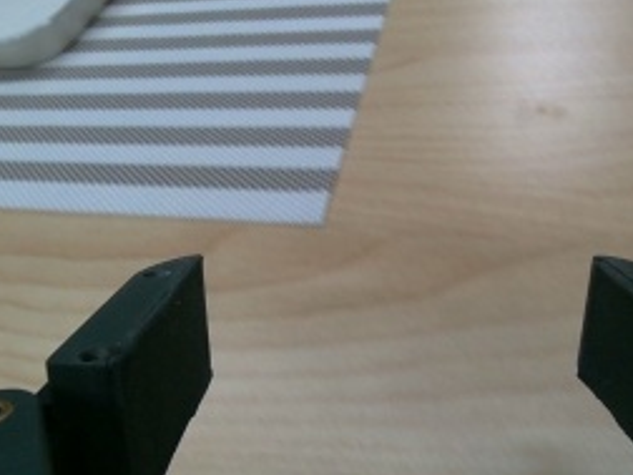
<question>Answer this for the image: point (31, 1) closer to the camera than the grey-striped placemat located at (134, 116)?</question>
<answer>No</answer>
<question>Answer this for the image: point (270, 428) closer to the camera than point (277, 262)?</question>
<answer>Yes</answer>
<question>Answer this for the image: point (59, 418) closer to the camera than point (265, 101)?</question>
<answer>Yes</answer>
